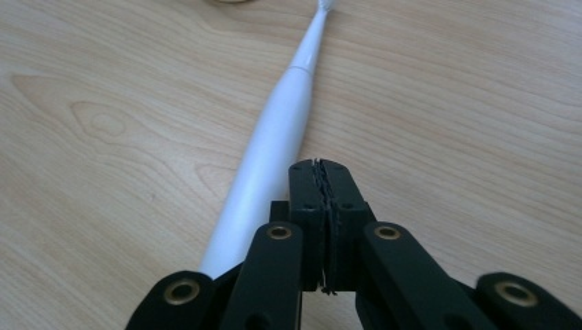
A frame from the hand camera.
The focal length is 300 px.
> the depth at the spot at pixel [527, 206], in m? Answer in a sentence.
The spot at pixel [527, 206] is at a depth of 0.137 metres.
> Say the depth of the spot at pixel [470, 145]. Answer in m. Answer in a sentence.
The distance between the lens and the spot at pixel [470, 145] is 0.153 metres.
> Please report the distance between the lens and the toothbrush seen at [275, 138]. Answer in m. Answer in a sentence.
From the look of it, the toothbrush seen at [275, 138] is 0.144 metres from the camera.
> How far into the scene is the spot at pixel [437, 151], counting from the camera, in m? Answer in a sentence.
The camera is separated from the spot at pixel [437, 151] by 0.153 metres.
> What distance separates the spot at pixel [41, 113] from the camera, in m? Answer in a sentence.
The distance between the lens and the spot at pixel [41, 113] is 0.183 metres.
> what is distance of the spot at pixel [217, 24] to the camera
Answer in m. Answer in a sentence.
In camera coordinates, the spot at pixel [217, 24] has a depth of 0.210 metres.
